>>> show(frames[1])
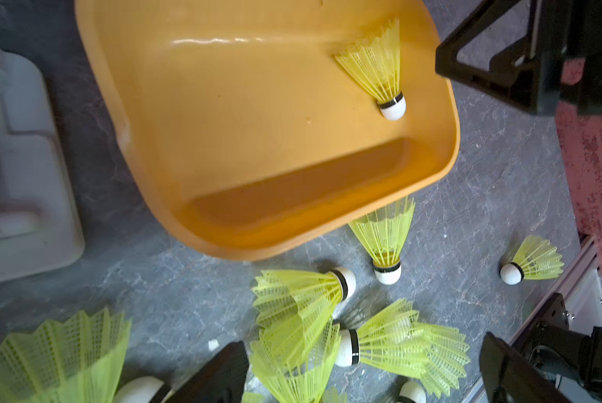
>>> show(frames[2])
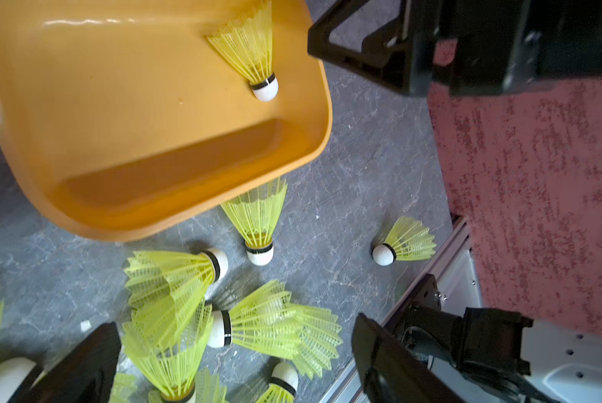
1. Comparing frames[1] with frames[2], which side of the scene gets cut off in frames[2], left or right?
left
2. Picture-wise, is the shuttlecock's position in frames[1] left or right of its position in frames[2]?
right
